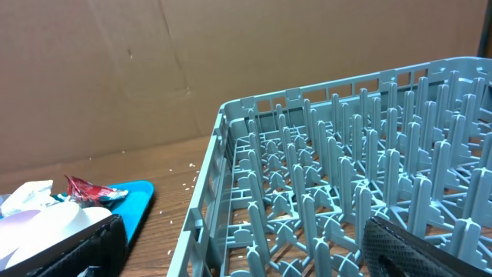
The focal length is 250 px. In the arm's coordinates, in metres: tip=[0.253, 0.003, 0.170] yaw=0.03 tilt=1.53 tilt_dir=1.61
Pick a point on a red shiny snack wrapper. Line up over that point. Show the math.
Red shiny snack wrapper: pixel (86, 192)
Spot straight below the gripper: below the image
Offset right in the image ≈ -0.314 m
Offset up in the image ≈ 0.271 m
Image right, in the arm's axes = (cos(yaw), sin(yaw)) = (cos(0.03), sin(0.03)) = (1.000, 0.030)
Image up, in the arm's axes = (-sin(yaw), cos(yaw)) = (-0.030, 1.000)
Move = offset right × image right + offset up × image up = -0.314 × (1.000, 0.030) + 0.271 × (-0.030, 1.000) = (-0.322, 0.262) m
Target = tip + move = (0.253, 0.003) + (-0.322, 0.262) = (-0.069, 0.265) m
Distance to move = √((-0.322)² + 0.262²) = 0.415 m
Lined up already (within 0.02 m)? 0.415 ≥ 0.02, so no
